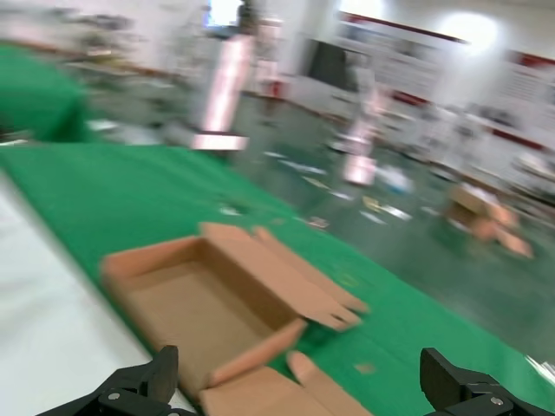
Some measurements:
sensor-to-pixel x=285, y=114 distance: 6.65 meters
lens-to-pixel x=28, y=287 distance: 0.45 meters
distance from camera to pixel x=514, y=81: 5.49 meters
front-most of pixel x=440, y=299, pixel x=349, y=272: pixel x=349, y=272
